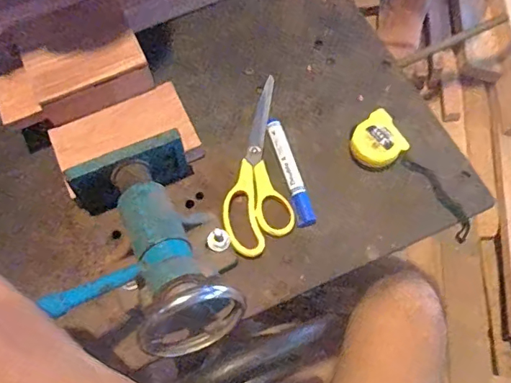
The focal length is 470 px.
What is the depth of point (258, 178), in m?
0.545
